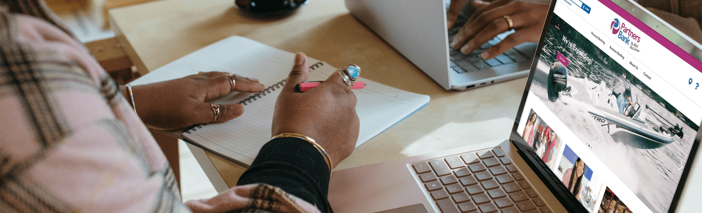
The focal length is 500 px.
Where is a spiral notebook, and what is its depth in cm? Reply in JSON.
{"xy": [262, 103], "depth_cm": 60.2}
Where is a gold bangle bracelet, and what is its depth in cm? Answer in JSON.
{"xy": [310, 141], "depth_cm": 44.8}
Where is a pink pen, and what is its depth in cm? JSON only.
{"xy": [317, 83], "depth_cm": 54.0}
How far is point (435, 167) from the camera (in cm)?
47.2
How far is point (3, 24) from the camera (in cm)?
23.7
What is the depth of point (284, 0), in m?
0.848
